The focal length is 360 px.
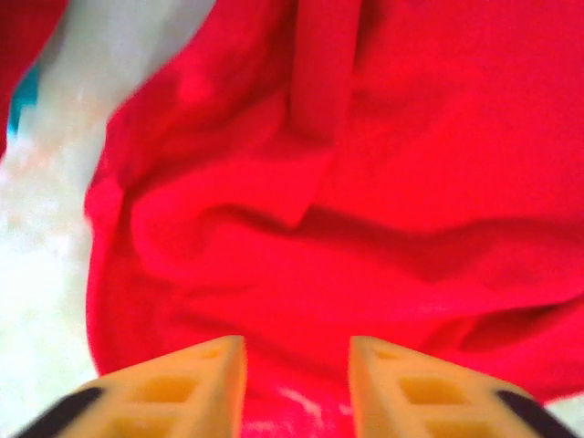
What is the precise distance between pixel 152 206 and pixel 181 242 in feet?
0.078

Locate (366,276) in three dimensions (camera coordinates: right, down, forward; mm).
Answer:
(42, 33, 205)

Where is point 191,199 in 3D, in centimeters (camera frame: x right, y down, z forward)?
(-5.0, -1.0, 17.8)

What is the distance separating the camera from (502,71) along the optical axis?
0.201 m

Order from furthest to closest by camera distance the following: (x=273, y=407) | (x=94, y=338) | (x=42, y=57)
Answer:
(x=273, y=407) → (x=94, y=338) → (x=42, y=57)

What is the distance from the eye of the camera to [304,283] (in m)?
0.203

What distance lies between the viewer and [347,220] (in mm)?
206

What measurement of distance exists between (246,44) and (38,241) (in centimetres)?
14.8

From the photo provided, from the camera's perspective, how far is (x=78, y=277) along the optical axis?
0.195 m

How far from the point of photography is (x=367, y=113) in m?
0.194

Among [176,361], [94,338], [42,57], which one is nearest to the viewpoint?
[176,361]

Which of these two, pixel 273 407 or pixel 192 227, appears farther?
pixel 273 407

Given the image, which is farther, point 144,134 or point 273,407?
point 273,407

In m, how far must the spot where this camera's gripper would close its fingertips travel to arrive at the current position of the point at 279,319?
0.122

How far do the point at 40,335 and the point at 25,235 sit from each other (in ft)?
0.189

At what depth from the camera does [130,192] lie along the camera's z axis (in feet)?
0.577

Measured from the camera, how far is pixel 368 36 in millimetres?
185

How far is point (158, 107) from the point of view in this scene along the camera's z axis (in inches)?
6.66

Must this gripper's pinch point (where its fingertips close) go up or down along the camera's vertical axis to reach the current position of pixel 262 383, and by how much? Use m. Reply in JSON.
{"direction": "down", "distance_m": 0.071}

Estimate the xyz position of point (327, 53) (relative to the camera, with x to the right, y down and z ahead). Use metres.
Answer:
(0.017, -0.081, 0.175)

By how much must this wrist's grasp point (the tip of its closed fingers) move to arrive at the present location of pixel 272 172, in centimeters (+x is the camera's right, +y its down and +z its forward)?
(-1.1, -5.3, 8.6)

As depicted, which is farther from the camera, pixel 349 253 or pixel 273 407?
pixel 273 407

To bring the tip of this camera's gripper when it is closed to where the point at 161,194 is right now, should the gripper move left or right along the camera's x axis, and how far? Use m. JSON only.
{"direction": "left", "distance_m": 0.064}

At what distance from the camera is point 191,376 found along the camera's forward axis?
0.229ft

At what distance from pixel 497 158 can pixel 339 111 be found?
10.7cm

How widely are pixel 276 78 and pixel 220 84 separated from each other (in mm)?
30

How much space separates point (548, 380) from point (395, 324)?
13.9 centimetres
